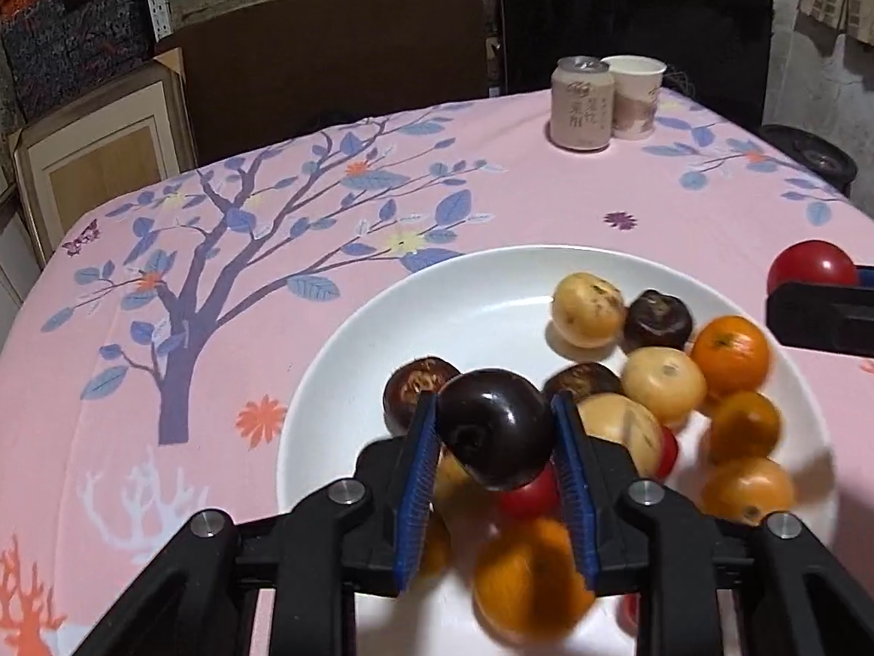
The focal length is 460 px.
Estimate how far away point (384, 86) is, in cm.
114.1
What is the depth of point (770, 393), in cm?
21.3
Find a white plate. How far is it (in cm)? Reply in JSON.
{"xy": [351, 369], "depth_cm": 22.7}
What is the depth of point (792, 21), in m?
1.17
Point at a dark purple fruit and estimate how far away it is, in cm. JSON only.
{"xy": [498, 429], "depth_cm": 10.4}
